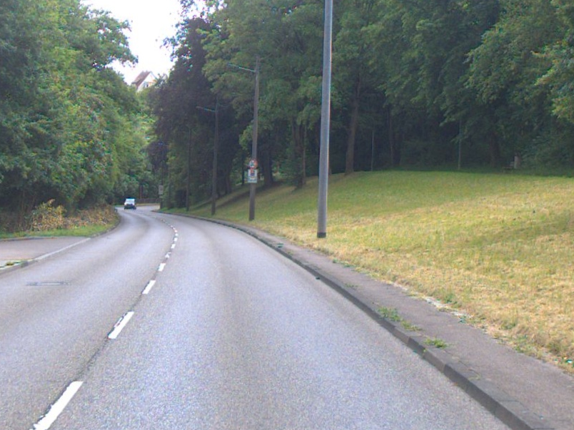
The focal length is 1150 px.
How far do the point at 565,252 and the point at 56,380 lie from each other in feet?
43.9

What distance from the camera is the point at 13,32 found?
44.5m

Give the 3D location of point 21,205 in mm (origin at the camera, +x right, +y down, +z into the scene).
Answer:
(-12454, -451, 53857)

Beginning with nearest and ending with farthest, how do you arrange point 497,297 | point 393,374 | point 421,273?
1. point 393,374
2. point 497,297
3. point 421,273

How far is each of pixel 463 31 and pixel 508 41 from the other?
11.5 m

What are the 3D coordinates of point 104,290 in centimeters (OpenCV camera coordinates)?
(-313, 124, 1975)

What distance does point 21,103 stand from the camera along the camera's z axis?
4890cm

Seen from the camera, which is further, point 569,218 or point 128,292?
point 569,218

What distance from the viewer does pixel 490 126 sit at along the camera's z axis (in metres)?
70.7

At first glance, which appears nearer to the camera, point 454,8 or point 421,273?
point 421,273

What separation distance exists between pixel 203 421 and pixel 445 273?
12.2 meters

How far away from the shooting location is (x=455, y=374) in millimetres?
10371

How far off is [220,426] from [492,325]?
605 centimetres

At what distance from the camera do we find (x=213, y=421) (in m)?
8.18

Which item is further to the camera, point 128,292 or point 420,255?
point 420,255

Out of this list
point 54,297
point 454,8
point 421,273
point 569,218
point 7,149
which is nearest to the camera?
point 54,297

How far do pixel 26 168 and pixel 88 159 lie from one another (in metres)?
16.6

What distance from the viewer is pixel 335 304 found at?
677 inches

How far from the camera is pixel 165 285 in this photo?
20.6 m

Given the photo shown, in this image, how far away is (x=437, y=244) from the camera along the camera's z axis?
93.5ft

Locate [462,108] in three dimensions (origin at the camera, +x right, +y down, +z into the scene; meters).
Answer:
(10.99, -6.36, 72.17)

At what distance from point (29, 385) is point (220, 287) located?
1105 cm

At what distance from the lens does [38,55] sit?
149 ft
